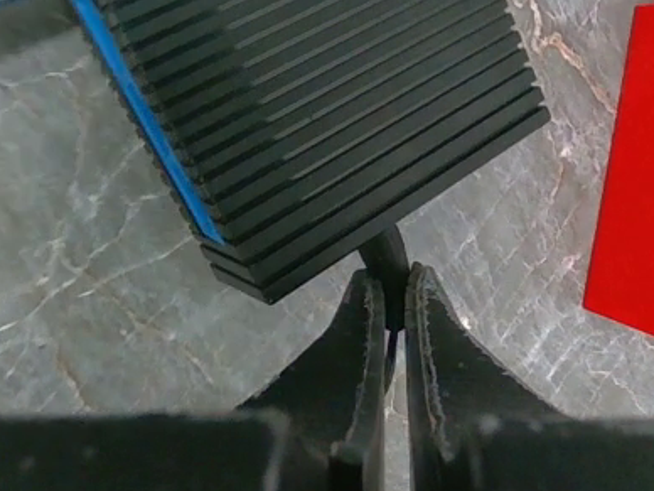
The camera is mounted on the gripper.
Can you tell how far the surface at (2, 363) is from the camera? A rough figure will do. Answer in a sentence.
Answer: From where the picture was taken, the surface at (2, 363) is about 144 mm away.
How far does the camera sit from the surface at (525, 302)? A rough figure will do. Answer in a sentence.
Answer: The depth at the surface at (525, 302) is 213 mm.
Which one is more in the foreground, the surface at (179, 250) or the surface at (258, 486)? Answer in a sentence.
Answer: Comparing how far the surface at (179, 250) and the surface at (258, 486) are from the camera, the nearer is the surface at (258, 486).
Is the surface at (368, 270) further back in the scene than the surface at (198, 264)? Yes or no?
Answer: No.
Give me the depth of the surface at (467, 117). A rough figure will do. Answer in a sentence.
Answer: The surface at (467, 117) appears at a camera distance of 126 mm.
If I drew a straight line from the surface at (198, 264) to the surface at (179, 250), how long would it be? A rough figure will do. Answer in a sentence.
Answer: The distance from the surface at (198, 264) to the surface at (179, 250) is 5 mm.
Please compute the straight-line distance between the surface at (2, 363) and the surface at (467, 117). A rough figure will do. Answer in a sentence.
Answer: The Euclidean distance from the surface at (2, 363) to the surface at (467, 117) measures 97 mm.
